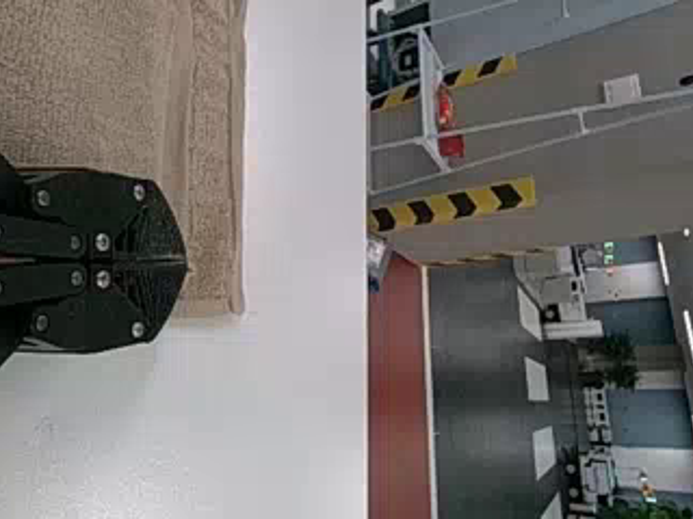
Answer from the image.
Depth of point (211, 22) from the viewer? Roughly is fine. 0.3 m.
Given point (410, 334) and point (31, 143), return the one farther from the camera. Point (410, 334).
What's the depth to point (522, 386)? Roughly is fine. 5.6 m.
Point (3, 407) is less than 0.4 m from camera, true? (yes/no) Yes.
